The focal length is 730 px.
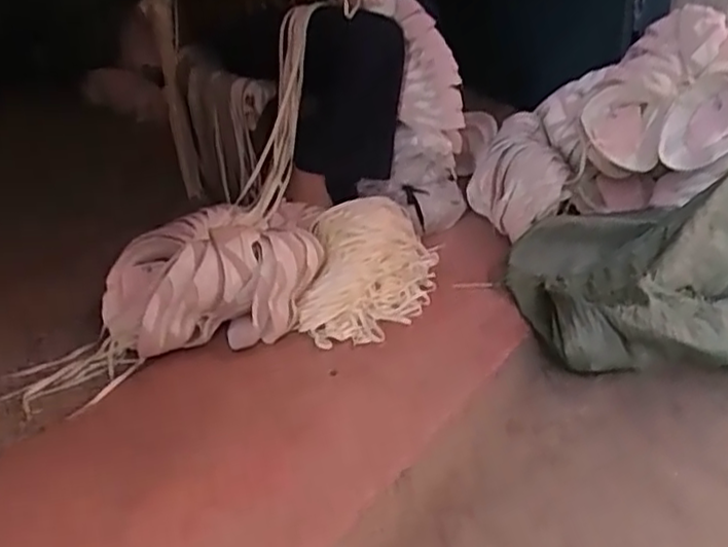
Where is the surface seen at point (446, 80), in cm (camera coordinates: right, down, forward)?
(18.5, -43.1, 163.2)

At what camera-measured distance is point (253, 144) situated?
6.116 feet

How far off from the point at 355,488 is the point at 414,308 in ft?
1.392

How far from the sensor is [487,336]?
52.24 inches

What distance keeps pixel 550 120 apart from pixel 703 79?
35.3 cm

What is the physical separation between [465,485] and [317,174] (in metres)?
0.842

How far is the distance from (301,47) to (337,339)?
0.618 meters

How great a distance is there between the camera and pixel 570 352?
1.156 meters

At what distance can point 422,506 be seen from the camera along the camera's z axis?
99.9 cm

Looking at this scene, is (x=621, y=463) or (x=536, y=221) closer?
(x=621, y=463)

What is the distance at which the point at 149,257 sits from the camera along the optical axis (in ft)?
4.578

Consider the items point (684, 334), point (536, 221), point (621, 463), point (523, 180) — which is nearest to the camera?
point (621, 463)

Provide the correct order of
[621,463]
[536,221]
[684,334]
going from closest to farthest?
[621,463] → [684,334] → [536,221]

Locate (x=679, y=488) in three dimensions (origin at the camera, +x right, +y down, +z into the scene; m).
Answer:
(0.425, 0.291, 0.986)

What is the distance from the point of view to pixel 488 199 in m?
1.785

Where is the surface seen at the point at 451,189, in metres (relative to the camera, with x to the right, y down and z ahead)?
(0.203, -0.193, 1.685)

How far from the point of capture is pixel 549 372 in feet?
4.072

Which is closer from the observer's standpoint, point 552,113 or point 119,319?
point 119,319

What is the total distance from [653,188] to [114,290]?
3.635 feet

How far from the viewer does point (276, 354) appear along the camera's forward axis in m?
1.304

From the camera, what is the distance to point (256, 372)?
1.289 meters

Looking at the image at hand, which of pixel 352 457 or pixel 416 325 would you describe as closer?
pixel 352 457

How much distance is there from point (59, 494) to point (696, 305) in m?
1.023
